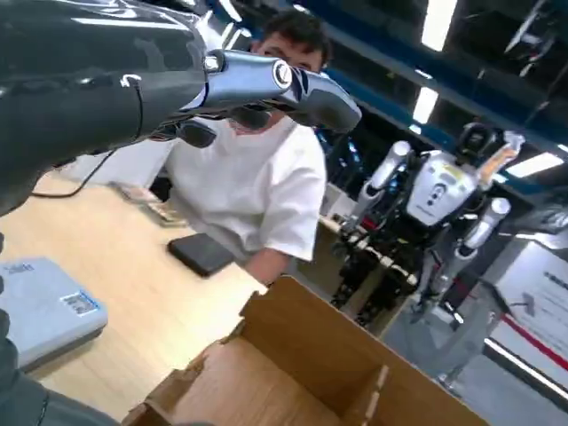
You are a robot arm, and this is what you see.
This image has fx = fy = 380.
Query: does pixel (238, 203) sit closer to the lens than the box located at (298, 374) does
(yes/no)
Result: no
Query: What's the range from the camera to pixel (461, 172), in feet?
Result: 6.4 feet
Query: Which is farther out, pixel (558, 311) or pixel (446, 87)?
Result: pixel (558, 311)
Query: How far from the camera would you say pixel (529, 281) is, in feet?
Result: 18.1 feet
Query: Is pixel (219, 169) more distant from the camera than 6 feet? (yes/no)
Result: no
